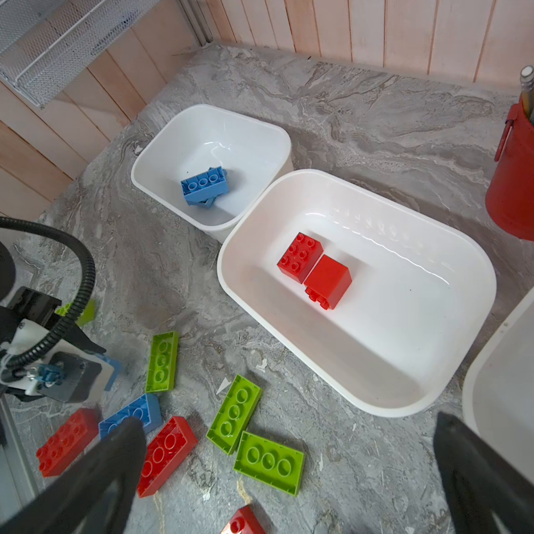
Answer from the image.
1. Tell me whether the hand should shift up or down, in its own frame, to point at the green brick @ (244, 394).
down
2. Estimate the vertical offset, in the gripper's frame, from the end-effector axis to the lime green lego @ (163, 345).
down 163 millimeters
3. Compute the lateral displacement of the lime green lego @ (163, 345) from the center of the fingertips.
left 161 millimeters
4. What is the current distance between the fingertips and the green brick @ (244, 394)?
237 millimeters
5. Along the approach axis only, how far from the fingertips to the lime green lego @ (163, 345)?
225 millimeters
